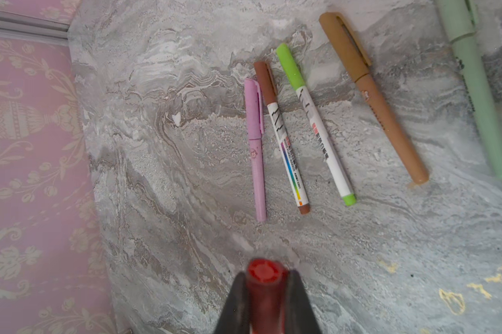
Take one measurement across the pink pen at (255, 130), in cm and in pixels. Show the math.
Actual size ≈ 13.6 cm
Edge pixels: (251, 79), (263, 221)
Apparent size = √((263 - 251)² + (221 - 79)²) = 143 px
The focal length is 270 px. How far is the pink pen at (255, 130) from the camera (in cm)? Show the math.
Distance from the camera = focal length × actual size / apparent size = 270 × 13.6 / 143 = 25.7 cm
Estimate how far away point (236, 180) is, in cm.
30.6
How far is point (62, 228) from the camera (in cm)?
60.7
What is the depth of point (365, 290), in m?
0.218
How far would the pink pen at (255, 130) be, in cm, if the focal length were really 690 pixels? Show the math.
Distance from the camera = focal length × actual size / apparent size = 690 × 13.6 / 143 = 65.6 cm
